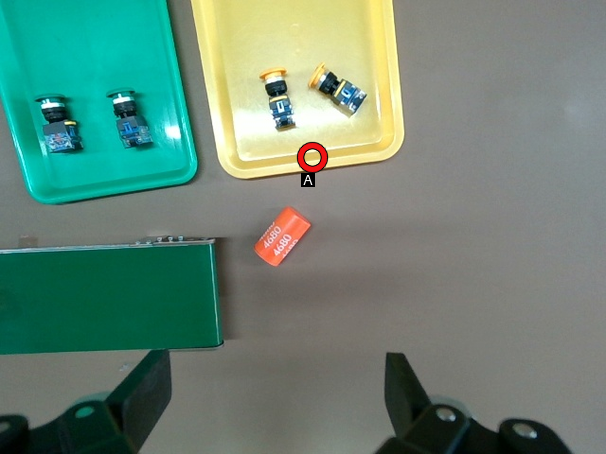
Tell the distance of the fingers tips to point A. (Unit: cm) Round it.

40

